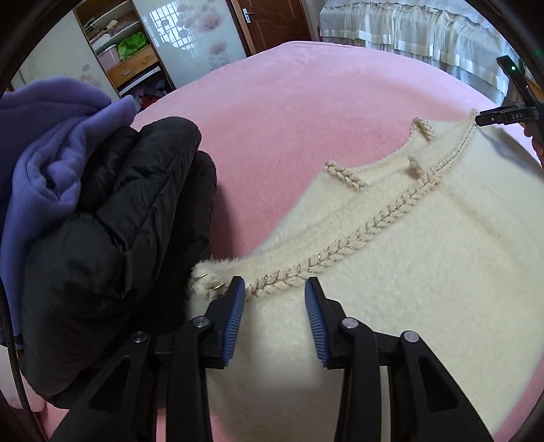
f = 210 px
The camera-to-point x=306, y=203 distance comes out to 8.1 inches.
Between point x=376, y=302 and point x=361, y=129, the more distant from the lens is point x=361, y=129.
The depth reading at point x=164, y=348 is 2.6 inches.
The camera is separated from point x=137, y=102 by 54.6 inches.
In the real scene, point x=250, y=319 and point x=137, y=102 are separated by 84.8 inches, point to point.
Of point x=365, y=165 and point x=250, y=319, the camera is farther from point x=365, y=165.
